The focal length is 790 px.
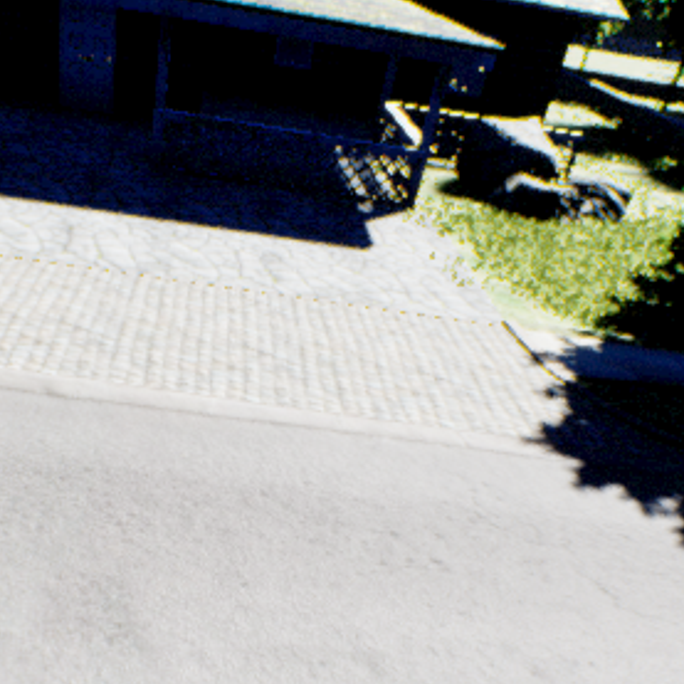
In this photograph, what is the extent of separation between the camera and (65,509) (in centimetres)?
605

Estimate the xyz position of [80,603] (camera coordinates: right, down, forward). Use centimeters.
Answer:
(-184, 183, 515)

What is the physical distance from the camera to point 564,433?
9.14 meters

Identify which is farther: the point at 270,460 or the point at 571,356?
the point at 571,356

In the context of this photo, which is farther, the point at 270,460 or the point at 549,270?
the point at 549,270

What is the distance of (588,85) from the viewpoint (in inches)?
1488

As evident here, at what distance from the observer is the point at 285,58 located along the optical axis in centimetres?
3464

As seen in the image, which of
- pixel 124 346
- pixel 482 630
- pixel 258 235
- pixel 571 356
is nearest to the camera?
pixel 482 630

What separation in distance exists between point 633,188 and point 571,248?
288 inches

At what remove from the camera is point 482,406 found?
367 inches

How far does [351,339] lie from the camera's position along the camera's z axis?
10.3 metres

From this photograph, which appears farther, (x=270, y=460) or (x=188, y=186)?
(x=188, y=186)

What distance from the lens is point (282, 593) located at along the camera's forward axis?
5717 mm

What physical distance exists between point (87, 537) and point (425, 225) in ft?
36.6

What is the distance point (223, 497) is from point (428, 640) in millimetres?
2157

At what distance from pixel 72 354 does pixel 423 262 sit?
23.1 ft

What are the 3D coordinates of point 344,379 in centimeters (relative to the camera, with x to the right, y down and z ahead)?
(-1, 48, 922)

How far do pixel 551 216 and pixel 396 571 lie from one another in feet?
42.5

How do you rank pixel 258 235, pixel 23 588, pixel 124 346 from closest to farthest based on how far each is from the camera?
pixel 23 588
pixel 124 346
pixel 258 235

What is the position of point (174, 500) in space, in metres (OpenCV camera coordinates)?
(-1.43, 1.35, 6.49)

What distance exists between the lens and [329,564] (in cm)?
616

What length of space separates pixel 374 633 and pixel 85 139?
1424cm

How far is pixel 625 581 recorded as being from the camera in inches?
269
